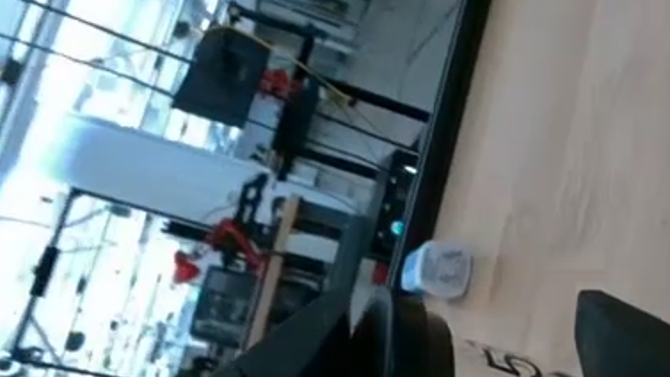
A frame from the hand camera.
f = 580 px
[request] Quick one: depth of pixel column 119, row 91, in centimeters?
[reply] 385.7 cm
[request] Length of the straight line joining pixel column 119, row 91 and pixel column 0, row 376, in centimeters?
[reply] 180.1 cm
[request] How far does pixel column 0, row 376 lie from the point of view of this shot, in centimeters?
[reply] 346.9 cm
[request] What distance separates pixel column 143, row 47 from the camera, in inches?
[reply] 154.9 in
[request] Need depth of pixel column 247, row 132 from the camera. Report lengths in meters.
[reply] 2.868 m
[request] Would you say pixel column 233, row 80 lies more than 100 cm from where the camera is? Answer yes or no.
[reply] yes
